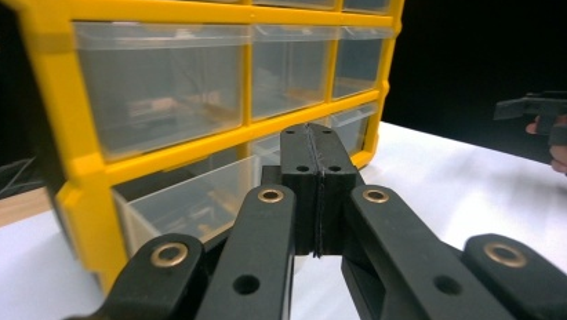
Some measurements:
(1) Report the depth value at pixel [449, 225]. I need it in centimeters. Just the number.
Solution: 34.8
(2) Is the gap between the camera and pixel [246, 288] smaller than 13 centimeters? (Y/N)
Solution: Y
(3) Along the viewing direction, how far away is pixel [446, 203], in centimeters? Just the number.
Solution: 39.0
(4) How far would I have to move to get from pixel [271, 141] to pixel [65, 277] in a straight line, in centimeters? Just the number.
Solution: 21.6
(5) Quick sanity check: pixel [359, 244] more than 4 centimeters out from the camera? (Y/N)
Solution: Y
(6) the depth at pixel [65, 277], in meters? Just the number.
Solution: 0.258
